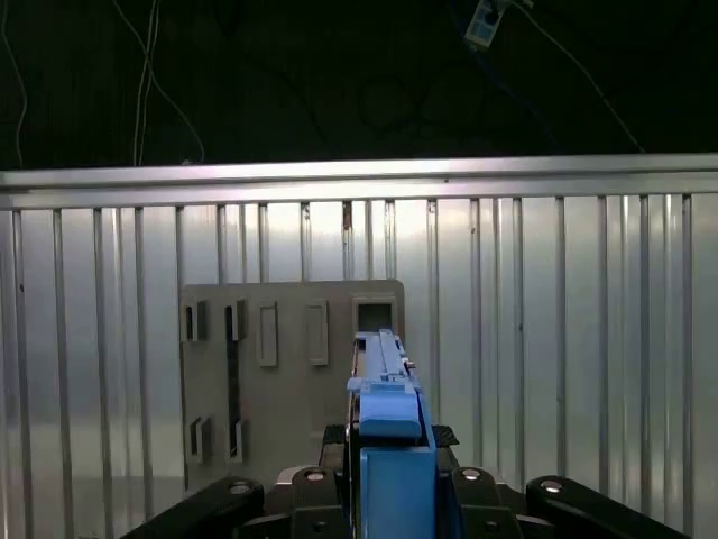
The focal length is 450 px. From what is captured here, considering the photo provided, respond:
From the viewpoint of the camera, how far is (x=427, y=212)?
420mm

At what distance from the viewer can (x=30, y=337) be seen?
428 mm

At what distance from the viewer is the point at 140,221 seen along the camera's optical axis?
42.8cm

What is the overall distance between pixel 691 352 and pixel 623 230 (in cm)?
13.3

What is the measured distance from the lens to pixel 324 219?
0.421 m

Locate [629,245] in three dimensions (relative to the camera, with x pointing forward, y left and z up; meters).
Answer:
(0.418, -0.259, 0.028)

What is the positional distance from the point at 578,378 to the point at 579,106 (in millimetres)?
1050

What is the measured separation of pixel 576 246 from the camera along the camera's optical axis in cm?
41.8

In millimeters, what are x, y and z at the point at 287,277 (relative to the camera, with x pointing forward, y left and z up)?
(422, 65, -3)

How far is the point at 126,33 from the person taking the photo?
1.248m

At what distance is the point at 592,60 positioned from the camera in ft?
3.970

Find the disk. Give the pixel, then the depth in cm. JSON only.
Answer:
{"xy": [384, 372], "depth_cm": 18.3}

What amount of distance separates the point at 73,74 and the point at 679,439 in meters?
1.570

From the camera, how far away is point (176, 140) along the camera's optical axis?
48.83 inches

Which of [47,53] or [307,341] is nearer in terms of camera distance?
[307,341]

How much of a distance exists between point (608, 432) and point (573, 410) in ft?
0.131
